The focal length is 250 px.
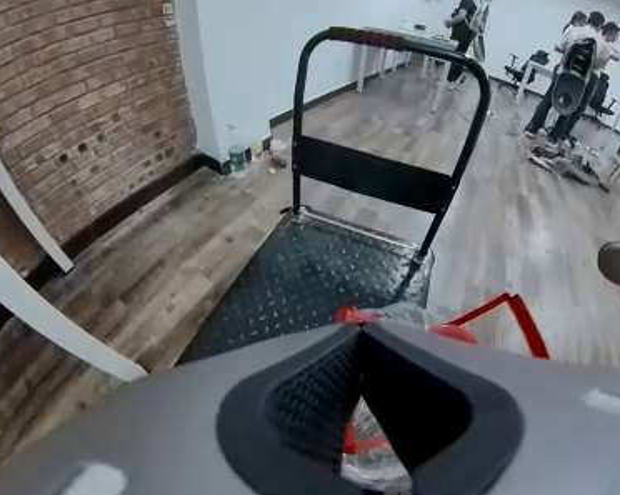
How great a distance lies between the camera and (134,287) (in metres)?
0.956

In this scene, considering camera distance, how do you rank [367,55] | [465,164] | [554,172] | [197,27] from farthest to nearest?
[367,55]
[554,172]
[197,27]
[465,164]

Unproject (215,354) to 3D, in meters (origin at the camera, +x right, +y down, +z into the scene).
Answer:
(-0.251, 0.284, 0.658)

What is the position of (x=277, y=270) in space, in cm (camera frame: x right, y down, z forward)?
(-10.4, 7.5, 81.9)

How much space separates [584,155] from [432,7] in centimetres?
447.1

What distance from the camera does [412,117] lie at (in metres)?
2.022

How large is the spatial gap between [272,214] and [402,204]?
69.8cm

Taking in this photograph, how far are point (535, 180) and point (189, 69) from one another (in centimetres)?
242.0

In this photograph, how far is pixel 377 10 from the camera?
2003mm

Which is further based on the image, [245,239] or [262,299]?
[245,239]

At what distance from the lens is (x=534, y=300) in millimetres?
860

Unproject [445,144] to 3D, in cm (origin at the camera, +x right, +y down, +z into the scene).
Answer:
(108.5, -81.6, 170.9)

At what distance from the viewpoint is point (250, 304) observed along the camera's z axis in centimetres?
74.8

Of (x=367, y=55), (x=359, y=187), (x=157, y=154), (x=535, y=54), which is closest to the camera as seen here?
(x=359, y=187)

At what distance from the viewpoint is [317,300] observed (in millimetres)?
754

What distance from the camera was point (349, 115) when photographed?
1.975m

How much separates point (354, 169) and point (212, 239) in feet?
2.410

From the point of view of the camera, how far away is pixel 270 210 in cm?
122.8

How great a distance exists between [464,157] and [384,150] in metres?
1.184

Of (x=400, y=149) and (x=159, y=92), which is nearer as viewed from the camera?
(x=159, y=92)

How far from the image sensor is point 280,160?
1.459m

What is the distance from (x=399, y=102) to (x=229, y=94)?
1.937 meters

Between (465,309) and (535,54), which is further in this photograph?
(535,54)
